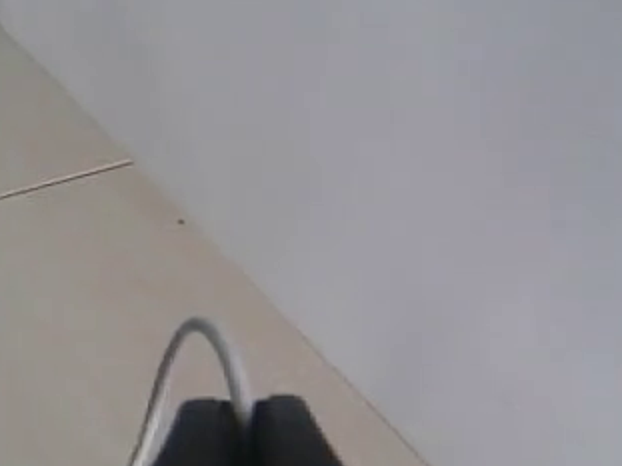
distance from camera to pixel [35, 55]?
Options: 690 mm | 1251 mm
1251 mm
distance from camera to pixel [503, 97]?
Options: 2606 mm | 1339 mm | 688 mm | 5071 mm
688 mm
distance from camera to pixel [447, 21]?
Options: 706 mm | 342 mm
706 mm
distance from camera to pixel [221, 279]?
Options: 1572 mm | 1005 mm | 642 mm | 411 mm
1005 mm
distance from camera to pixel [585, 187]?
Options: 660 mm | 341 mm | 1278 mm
660 mm
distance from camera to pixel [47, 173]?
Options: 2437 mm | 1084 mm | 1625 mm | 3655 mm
1084 mm
